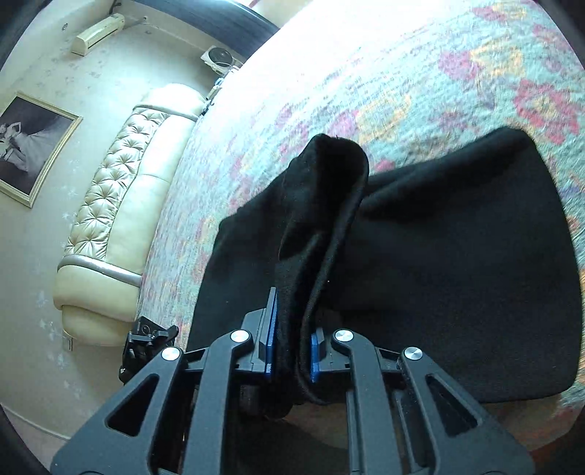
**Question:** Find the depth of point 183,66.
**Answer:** 1.738 m.

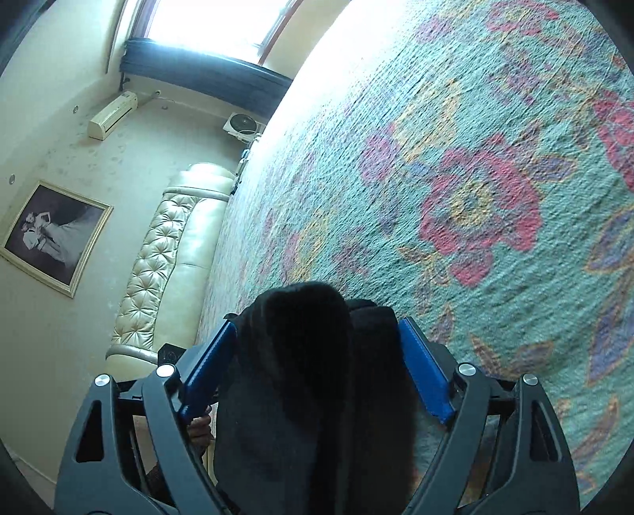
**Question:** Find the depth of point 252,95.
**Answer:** 2.318 m.

